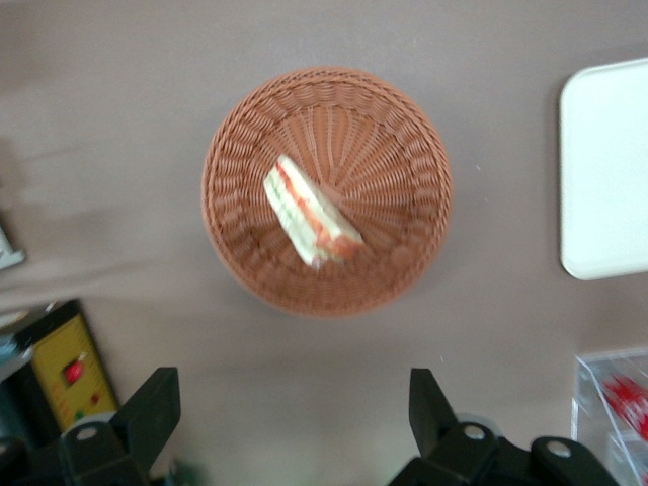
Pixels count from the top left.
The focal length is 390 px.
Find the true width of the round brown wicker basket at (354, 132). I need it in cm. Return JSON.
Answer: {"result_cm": 28.7}
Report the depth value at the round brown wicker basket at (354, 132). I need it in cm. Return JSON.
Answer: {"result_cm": 47.6}
